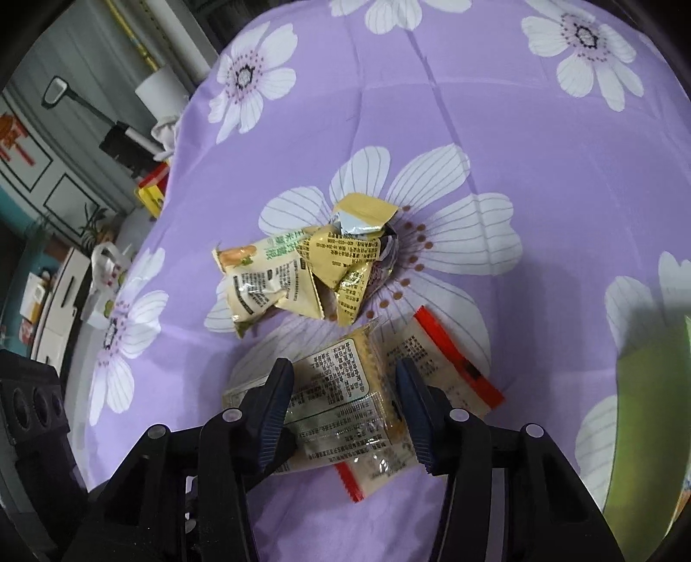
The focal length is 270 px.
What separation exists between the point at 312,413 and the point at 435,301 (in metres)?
0.095

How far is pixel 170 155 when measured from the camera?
0.420 m

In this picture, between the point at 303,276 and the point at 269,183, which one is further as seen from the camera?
the point at 269,183

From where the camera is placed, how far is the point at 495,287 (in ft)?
0.476

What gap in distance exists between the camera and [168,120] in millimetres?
384

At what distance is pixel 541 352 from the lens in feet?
0.390

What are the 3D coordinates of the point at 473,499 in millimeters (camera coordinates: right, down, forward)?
(30, 47, 43)

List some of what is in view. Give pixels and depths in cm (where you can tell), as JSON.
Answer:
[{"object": "green-rimmed box", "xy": [648, 410]}, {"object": "red-edged pack", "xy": [449, 368], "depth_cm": 12.8}]

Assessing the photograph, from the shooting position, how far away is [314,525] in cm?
11.3

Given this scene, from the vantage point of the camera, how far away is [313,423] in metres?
0.110

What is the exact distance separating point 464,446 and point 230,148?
464 mm

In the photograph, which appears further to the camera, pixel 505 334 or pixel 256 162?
pixel 256 162

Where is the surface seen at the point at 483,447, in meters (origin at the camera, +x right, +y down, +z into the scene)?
(0.040, 0.044, 0.060)

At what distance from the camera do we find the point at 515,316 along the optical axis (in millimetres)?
133

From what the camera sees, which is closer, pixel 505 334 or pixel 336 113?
pixel 505 334

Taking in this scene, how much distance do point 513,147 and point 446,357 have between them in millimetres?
210

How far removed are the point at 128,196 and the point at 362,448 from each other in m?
2.182

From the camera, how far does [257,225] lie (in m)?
0.237
